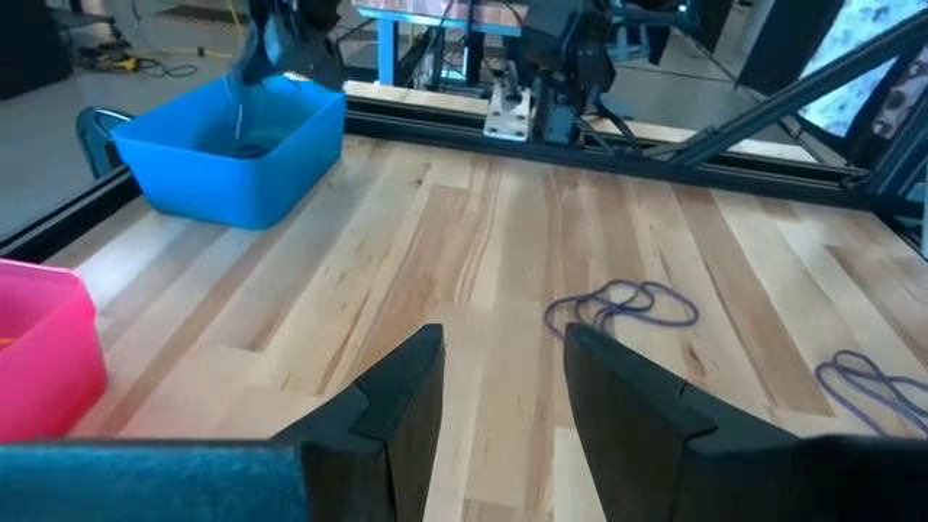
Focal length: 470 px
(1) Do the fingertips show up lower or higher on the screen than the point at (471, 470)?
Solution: In the frame, the fingertips appear higher than the point at (471, 470).
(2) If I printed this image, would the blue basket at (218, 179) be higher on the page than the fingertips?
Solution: Yes.
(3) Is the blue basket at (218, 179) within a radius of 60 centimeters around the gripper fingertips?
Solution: yes
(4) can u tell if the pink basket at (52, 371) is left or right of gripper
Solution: That's left.
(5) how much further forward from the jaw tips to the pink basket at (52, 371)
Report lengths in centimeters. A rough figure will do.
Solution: 9 centimeters ahead.
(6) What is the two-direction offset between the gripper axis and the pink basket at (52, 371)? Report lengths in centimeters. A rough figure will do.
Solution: The gripper should go 20 centimeters to the left and 6 centimeters down.
